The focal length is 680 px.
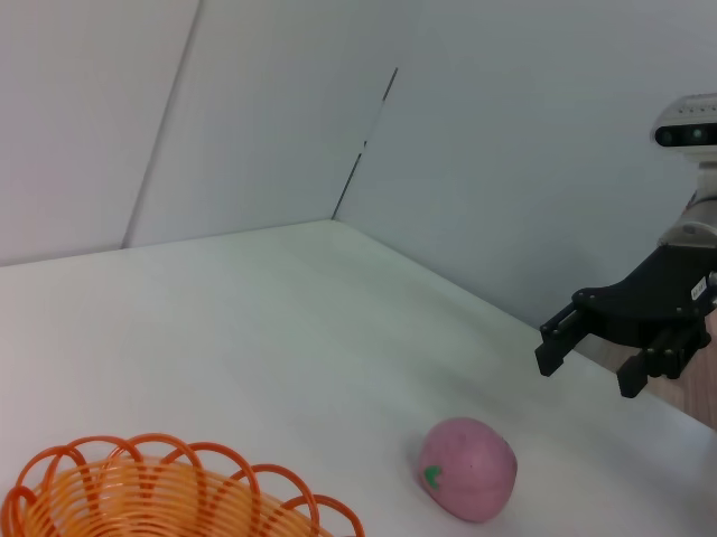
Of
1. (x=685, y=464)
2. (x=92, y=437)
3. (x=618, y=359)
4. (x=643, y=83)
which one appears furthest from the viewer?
(x=618, y=359)

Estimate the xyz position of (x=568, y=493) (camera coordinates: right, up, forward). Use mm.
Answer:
(161, -165, 508)

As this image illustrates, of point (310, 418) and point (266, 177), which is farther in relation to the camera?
point (266, 177)

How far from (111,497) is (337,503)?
104 millimetres

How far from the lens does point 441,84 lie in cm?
83.8

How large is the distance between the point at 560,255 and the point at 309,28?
1.299ft

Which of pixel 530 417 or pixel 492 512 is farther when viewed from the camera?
pixel 530 417

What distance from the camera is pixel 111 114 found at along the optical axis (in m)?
0.495

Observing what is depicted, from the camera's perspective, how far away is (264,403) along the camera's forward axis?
457mm

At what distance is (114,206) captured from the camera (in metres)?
0.549

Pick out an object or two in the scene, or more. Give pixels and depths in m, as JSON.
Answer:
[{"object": "table", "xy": [332, 280], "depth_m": 0.715}]

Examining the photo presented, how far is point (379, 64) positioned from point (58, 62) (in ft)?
1.452

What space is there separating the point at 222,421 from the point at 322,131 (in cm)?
43.4

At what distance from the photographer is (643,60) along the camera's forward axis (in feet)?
2.409

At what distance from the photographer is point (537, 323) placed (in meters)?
0.845

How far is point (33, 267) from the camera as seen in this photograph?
498 mm

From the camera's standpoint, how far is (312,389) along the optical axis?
0.497 m

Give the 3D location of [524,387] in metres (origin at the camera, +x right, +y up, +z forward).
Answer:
(0.167, -0.112, 0.660)
